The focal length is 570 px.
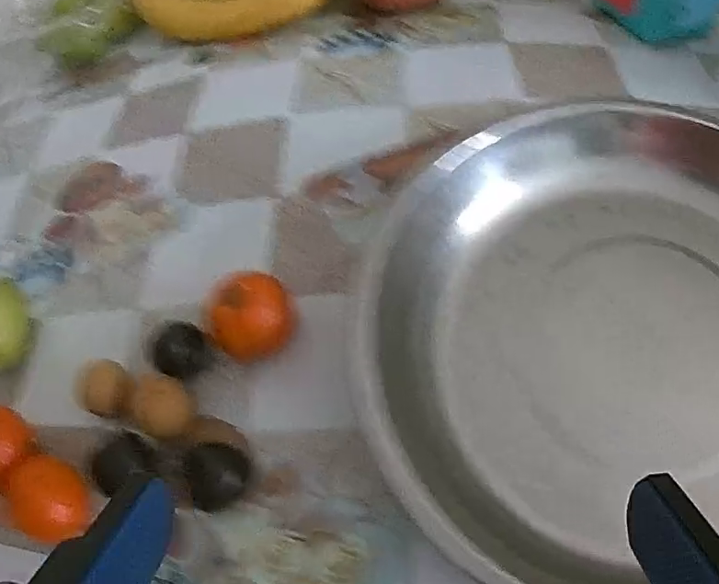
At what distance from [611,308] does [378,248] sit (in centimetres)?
10.0

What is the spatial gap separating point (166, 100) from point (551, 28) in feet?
0.86

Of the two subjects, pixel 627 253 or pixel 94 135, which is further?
pixel 94 135

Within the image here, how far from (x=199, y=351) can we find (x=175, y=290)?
53 millimetres

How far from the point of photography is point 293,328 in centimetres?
24.0

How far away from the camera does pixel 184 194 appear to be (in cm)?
30.0

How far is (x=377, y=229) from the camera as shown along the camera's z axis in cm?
22.0

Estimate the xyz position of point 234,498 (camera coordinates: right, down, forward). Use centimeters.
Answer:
(-4.6, 7.5, 19.3)

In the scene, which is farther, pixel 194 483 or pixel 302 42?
pixel 302 42

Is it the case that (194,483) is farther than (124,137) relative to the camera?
No

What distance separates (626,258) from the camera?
9.04 inches

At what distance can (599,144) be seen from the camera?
24.7 cm

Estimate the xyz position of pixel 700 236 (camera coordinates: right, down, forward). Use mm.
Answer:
(158, -28, 227)

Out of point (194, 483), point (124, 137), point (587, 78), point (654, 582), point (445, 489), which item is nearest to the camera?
point (654, 582)

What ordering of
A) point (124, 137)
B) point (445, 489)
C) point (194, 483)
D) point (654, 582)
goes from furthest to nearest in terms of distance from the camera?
point (124, 137), point (194, 483), point (445, 489), point (654, 582)

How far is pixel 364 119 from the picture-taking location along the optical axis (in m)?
0.30

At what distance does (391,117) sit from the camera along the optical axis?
0.30 meters

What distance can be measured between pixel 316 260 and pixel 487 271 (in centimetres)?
7.7

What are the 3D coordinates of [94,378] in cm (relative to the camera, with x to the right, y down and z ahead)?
(-11.4, 3.5, 22.0)

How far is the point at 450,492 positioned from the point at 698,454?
9.7 centimetres

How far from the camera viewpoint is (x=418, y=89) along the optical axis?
1.029 feet

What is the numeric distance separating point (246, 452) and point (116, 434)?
5.4cm

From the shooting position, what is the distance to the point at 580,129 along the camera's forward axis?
244mm
